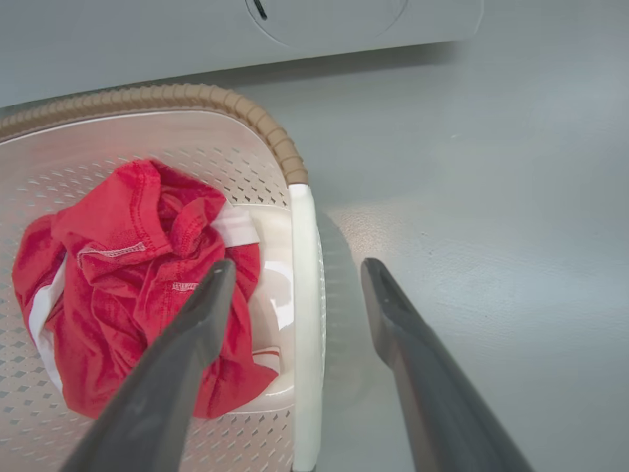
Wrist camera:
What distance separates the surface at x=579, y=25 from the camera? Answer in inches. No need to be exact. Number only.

10

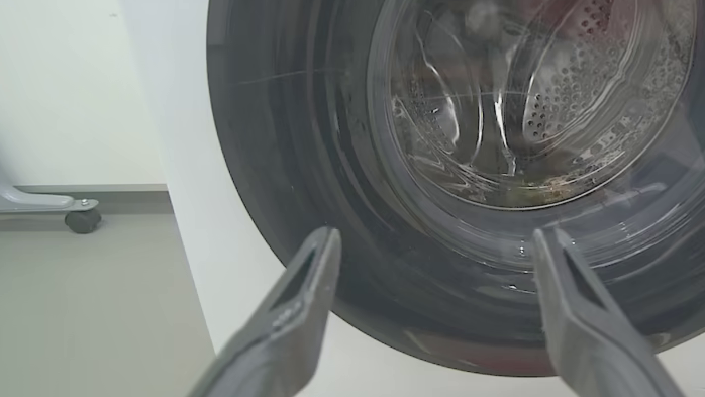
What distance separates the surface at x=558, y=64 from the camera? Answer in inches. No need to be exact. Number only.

15

